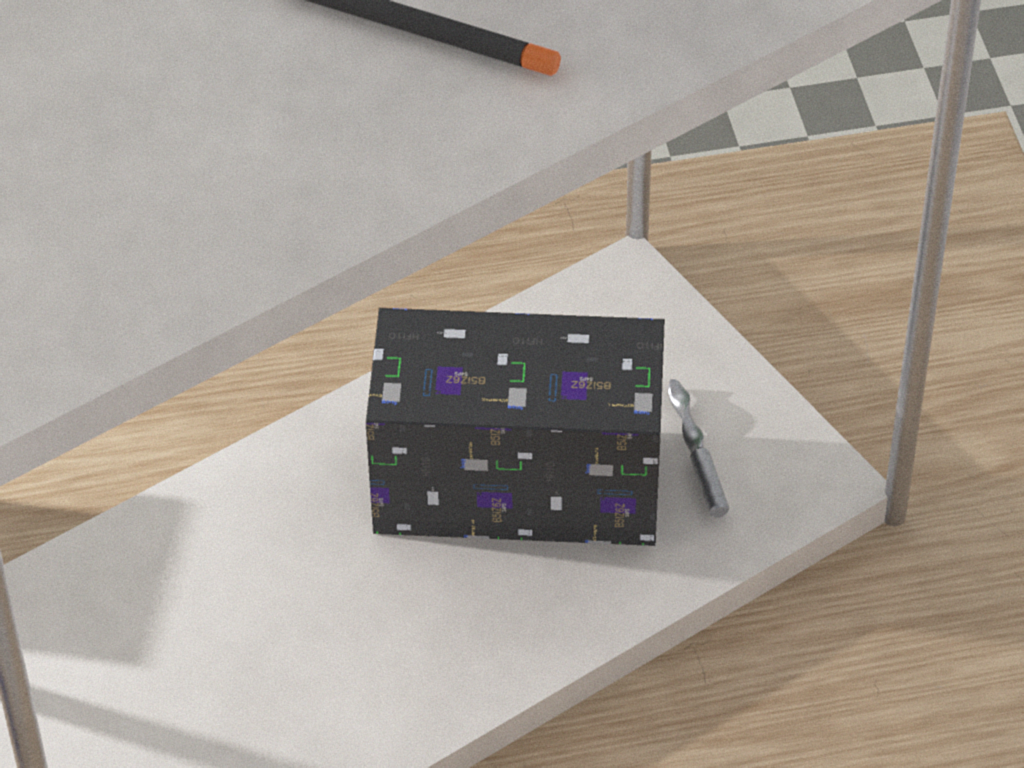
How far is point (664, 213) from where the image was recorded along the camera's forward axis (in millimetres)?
1470

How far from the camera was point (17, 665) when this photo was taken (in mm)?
1028

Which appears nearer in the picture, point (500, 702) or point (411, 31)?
point (411, 31)

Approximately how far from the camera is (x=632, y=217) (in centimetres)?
142.5

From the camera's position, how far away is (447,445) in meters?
1.276

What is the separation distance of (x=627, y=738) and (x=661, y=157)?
1.390 meters

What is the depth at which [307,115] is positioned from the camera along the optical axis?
1050mm

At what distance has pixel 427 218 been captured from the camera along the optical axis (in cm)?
101.9

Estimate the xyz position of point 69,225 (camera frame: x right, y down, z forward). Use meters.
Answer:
(-0.145, -0.052, 1.018)

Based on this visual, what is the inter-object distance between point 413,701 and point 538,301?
0.225 meters

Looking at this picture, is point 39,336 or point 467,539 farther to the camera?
point 467,539

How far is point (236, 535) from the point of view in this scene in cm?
132.6

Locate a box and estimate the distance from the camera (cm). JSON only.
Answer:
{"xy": [515, 426], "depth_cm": 126.5}

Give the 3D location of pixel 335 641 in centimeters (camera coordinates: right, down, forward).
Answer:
(-7.3, 10.7, 128.9)

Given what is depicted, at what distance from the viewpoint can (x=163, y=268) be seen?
39.59 inches

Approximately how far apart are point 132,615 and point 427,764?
0.145 m

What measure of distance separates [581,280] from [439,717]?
247 mm

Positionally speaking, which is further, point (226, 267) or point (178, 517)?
point (178, 517)
